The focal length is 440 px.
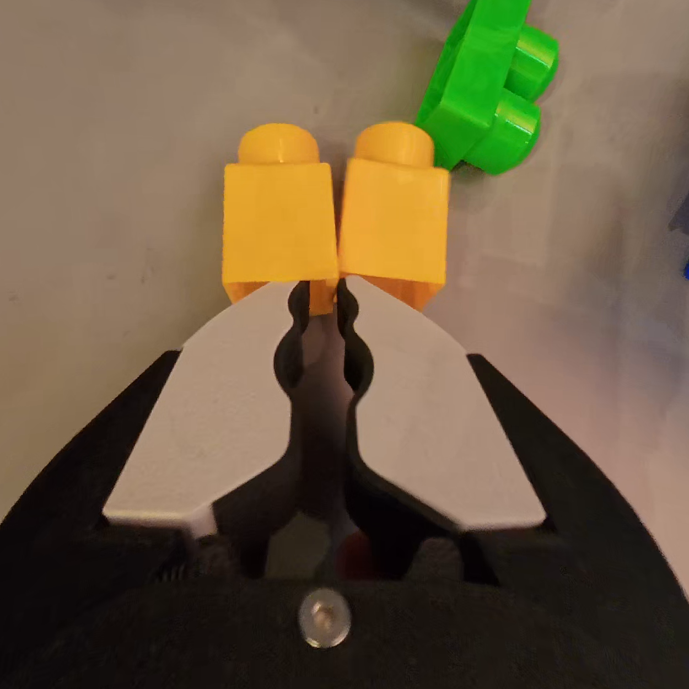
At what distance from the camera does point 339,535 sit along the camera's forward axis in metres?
0.14

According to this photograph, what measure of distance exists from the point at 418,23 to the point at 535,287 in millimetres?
125

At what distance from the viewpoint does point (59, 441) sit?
13.4cm

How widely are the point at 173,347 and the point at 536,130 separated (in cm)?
14.4

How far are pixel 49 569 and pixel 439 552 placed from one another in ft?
0.17

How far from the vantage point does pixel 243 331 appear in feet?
0.33

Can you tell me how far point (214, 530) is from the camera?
0.219 feet

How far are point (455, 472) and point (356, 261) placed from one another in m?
0.07

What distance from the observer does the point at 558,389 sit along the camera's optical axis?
0.16m

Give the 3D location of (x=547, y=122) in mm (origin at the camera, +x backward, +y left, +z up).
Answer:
(-182, -84, 94)

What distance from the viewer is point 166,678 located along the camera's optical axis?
0.05 metres

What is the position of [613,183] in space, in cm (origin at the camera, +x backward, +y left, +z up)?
(-18.1, -10.8, 6.7)

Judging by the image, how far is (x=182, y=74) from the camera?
16.1 cm

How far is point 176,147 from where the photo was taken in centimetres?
15.6

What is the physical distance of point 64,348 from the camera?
0.454 ft

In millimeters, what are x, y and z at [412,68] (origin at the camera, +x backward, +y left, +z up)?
(-177, -28, 117)
